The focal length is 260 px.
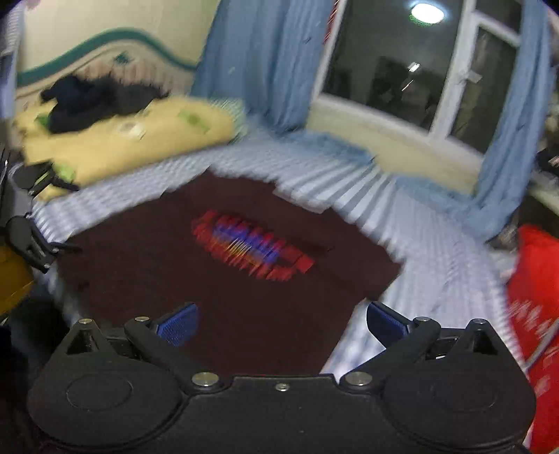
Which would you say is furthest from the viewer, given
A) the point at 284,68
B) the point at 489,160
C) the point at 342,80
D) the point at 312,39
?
the point at 342,80

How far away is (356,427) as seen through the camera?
40 millimetres

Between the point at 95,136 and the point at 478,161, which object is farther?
the point at 478,161

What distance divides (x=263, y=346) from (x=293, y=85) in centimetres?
138.7

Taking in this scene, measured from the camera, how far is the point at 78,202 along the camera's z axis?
1.644ft

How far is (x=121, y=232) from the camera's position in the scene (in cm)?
43.2

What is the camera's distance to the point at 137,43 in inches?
40.47

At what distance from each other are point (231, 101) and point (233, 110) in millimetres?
90

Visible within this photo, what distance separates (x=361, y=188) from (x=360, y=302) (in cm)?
66.6

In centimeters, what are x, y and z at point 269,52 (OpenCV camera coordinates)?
(-9.1, -115.0, 129.6)

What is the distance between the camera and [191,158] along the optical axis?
2.897ft

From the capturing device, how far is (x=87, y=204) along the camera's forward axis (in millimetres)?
506

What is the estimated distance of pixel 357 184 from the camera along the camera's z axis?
1.038 m

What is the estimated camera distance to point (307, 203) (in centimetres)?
76.5

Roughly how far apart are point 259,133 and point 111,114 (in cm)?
83.2

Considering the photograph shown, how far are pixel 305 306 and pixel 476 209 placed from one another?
1.118m

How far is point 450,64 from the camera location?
3.435 ft

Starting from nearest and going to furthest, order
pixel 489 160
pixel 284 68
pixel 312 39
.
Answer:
pixel 489 160, pixel 312 39, pixel 284 68

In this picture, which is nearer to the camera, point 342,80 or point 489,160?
point 489,160

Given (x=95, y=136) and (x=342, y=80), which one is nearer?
(x=95, y=136)

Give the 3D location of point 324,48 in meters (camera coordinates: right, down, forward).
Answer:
(0.258, -1.218, 1.314)

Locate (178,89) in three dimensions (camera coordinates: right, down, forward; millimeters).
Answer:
(-739, -1059, 1503)

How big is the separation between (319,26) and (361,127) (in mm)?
671
